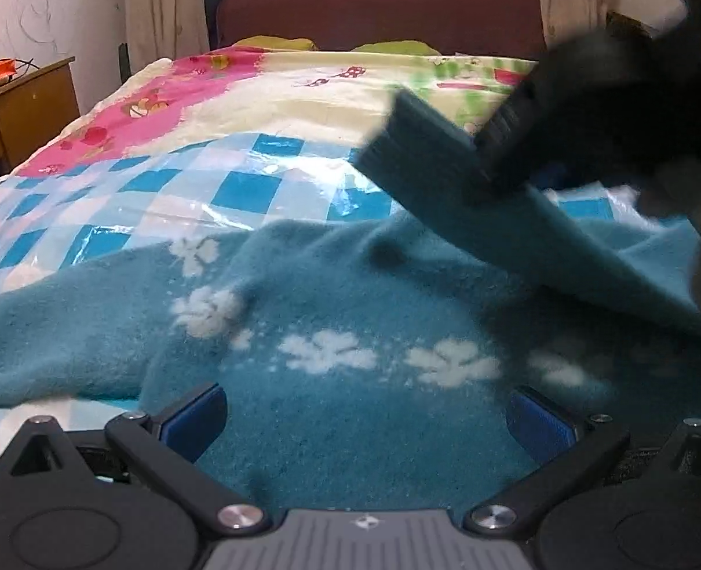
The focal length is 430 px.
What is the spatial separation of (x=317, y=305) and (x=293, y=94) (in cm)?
51.7

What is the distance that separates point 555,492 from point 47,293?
326 millimetres

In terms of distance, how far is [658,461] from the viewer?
0.065 metres

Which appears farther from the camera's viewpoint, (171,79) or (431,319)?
(171,79)

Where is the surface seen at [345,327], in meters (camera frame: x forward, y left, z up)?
(0.259, 0.003, -0.025)

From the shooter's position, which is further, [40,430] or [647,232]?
[647,232]

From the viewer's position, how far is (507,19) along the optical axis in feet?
5.210

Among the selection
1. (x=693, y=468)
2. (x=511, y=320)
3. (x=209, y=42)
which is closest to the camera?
(x=693, y=468)

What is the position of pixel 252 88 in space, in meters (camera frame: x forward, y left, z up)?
(0.775, 0.196, 0.386)

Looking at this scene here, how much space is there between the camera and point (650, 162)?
0.413 ft

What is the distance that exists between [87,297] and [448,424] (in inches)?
9.77

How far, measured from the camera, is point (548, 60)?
0.101 metres

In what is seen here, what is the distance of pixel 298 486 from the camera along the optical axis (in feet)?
0.556

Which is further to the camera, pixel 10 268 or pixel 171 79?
pixel 171 79

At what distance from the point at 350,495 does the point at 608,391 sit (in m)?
0.151

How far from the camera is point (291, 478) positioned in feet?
0.563

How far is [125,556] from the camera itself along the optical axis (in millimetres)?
46

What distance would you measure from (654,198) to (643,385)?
0.116 metres

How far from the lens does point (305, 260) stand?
29.8cm

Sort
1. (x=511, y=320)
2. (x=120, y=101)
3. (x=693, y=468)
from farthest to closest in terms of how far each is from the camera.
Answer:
1. (x=120, y=101)
2. (x=511, y=320)
3. (x=693, y=468)

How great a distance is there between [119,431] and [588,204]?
16.52 inches

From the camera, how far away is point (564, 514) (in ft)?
0.180

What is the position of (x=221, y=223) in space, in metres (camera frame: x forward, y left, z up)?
(0.355, 0.110, 0.052)
